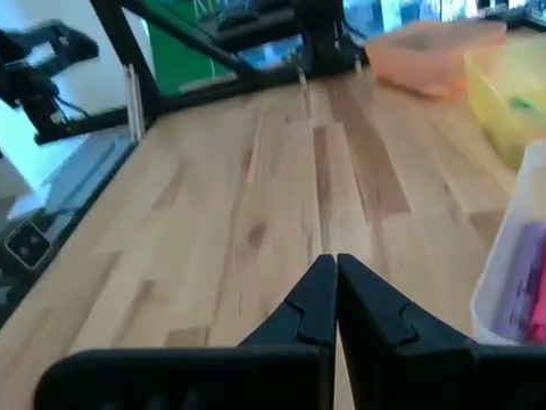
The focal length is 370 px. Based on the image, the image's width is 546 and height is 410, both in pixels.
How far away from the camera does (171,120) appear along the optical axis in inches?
29.20

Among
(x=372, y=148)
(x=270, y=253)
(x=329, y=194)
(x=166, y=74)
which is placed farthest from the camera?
(x=166, y=74)

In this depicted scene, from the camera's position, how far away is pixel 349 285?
0.269 ft

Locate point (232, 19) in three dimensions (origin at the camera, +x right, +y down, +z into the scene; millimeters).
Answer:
(-110, -510, 1029)

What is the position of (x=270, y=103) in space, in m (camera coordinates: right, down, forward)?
(-0.004, -0.183, 0.669)

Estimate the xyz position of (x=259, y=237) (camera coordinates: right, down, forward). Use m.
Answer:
(-0.012, 0.032, 0.369)

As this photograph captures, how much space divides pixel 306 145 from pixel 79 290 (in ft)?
1.028

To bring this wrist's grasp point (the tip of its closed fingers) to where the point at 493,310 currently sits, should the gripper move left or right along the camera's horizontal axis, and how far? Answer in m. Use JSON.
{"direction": "right", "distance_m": 0.115}

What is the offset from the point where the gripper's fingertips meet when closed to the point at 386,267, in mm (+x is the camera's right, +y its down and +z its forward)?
(72, 31, 184)

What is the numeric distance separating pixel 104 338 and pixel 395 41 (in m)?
0.610

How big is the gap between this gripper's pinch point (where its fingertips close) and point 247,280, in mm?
226

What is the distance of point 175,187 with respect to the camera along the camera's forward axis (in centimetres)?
50.6

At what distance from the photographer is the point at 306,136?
1.710 ft

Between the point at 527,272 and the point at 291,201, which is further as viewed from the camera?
the point at 291,201

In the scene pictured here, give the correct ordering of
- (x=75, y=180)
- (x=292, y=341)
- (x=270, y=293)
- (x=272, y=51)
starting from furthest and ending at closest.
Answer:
1. (x=272, y=51)
2. (x=75, y=180)
3. (x=270, y=293)
4. (x=292, y=341)

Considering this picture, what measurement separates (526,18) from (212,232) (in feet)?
2.215

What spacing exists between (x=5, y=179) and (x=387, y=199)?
3119 millimetres

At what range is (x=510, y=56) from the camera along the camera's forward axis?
42.5 cm

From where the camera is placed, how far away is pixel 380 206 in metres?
0.353

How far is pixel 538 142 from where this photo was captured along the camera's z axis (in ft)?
0.835

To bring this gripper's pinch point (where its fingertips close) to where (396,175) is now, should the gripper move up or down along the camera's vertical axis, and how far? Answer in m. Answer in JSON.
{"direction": "up", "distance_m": 0.050}

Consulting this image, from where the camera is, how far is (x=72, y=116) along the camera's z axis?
809 millimetres

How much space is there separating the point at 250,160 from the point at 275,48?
2.073 ft

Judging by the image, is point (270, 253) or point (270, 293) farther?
point (270, 253)

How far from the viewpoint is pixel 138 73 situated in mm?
723

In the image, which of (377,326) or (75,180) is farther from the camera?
(75,180)

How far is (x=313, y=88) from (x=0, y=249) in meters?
0.518
